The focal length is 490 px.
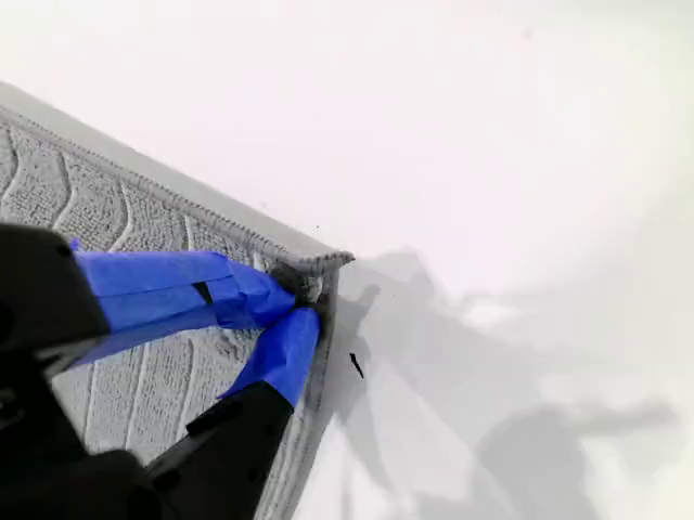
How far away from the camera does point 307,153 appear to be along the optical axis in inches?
5.86

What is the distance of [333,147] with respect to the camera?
0.15 m

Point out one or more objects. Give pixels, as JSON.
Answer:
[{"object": "towel", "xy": [142, 401]}]

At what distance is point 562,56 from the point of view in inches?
4.57

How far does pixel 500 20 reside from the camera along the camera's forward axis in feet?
0.39
